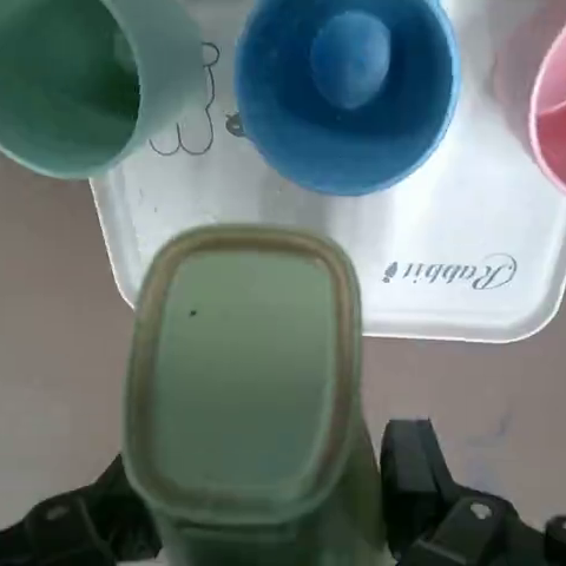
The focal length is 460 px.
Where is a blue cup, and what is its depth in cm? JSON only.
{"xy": [347, 83], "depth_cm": 24.8}
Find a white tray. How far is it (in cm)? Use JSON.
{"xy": [462, 250], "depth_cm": 29.8}
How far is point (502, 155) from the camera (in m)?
0.264
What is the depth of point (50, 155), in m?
0.191
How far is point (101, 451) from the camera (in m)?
0.445
